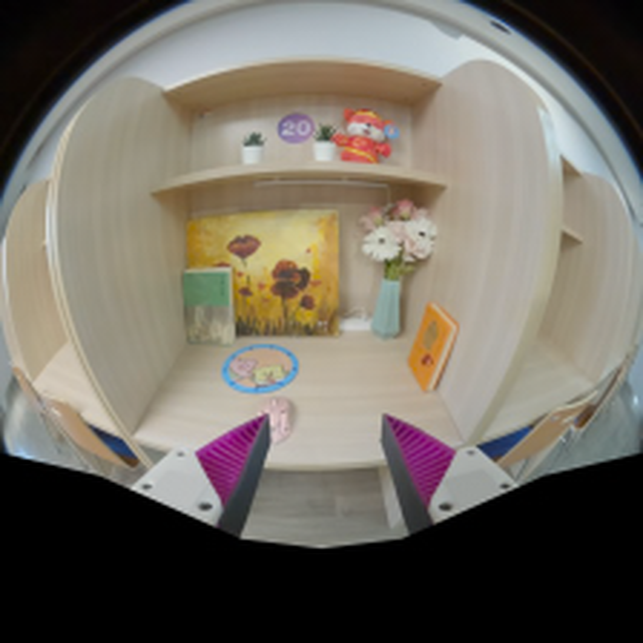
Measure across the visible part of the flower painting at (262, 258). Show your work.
True size ≈ 38.4 cm
Endpoints: (262, 213), (262, 334)
Size in pixels = 334 - 213 = 121 px
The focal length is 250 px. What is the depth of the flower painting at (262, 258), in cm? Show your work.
Depth = focal length × true size / size in pixels = 250 × 38.4 / 121 = 79.3 cm
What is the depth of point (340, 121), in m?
0.601
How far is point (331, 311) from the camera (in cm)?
78.9
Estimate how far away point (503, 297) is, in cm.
33.8
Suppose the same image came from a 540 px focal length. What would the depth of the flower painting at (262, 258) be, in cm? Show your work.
Depth = focal length × true size / size in pixels = 540 × 38.4 / 121 = 171.4 cm
